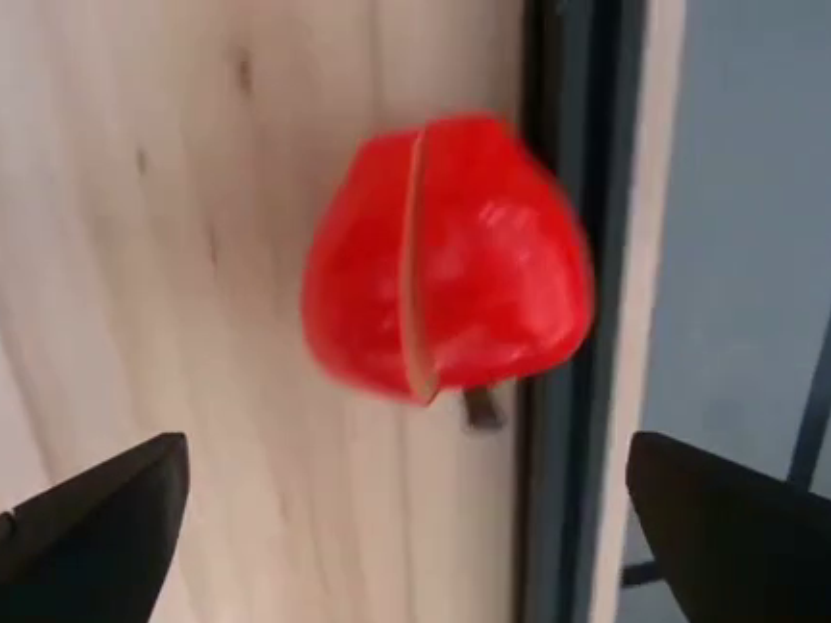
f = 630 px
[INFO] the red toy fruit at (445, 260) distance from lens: 11.4 centimeters
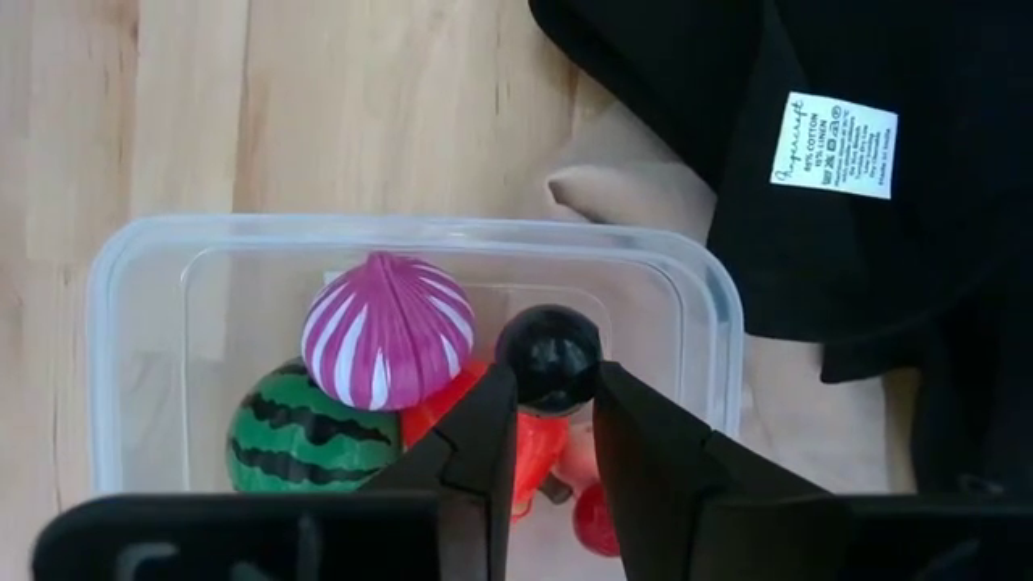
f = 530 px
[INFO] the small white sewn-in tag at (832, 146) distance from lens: 14.2 centimeters
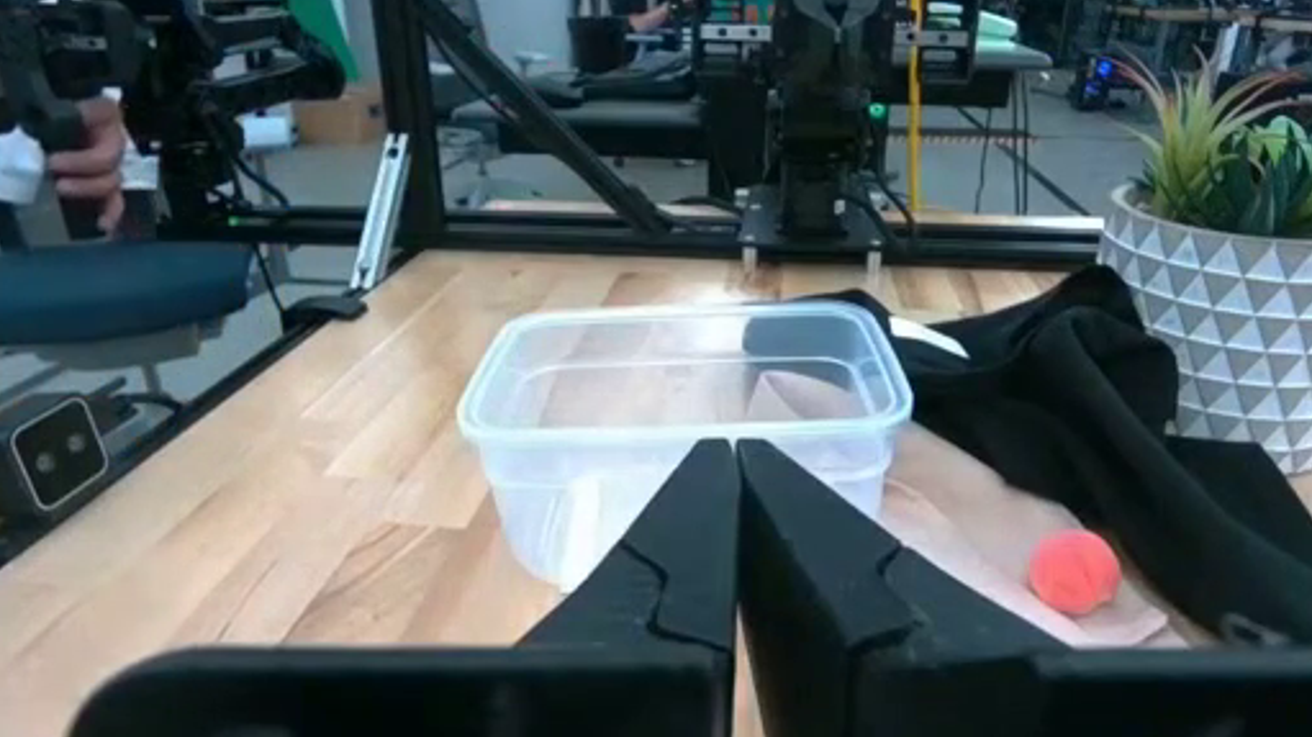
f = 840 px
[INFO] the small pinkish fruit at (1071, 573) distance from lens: 33.4 centimeters
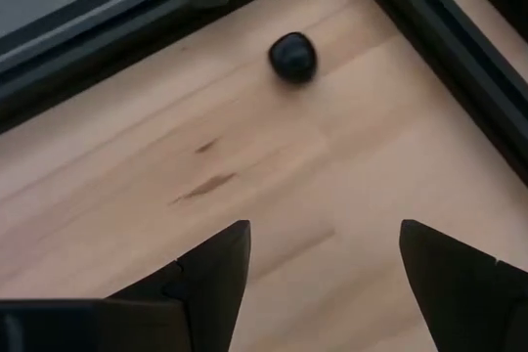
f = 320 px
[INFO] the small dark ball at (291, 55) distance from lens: 16.2 centimeters
